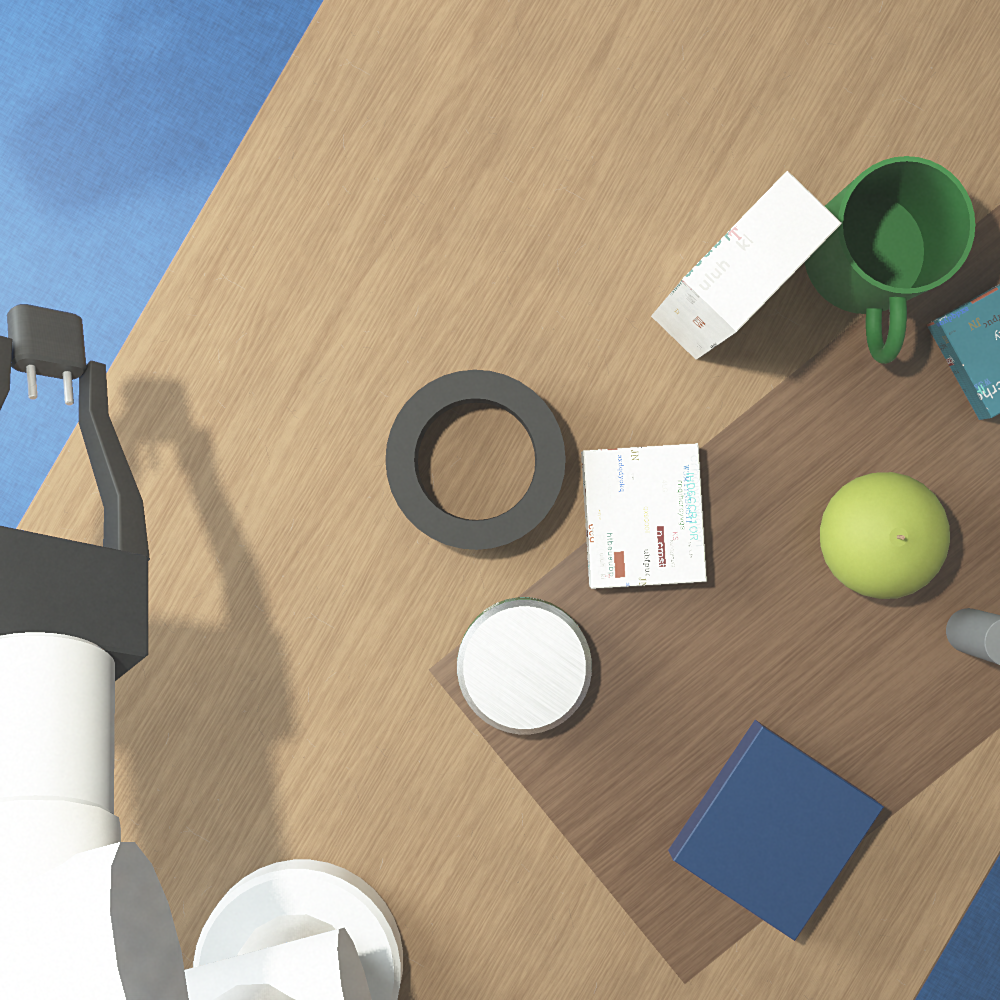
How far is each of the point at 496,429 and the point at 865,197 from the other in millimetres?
281

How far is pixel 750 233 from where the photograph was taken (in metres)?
0.879

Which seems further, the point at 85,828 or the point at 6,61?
the point at 6,61

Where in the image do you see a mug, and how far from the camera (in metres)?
[892,244], 1.059 metres

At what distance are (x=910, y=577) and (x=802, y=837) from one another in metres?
0.179

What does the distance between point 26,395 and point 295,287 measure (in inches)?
36.35

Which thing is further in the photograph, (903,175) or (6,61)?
(6,61)

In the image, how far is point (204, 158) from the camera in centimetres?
188.8

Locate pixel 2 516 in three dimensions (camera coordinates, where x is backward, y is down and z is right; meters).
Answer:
(-1.890, 0.019, -0.573)

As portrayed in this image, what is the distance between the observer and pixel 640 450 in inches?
40.64

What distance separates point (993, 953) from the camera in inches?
74.47

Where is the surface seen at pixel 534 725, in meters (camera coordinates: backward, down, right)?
(-1.029, 0.141, 0.022)

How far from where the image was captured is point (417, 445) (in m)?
1.032

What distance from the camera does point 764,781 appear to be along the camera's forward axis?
103.2 cm

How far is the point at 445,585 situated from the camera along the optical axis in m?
1.064

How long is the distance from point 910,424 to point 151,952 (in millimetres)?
610

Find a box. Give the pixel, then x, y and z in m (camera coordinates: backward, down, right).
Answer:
(746, 267), at (-0.879, -0.125, 0.132)

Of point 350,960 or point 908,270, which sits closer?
point 350,960

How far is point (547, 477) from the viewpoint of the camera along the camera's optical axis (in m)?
1.016
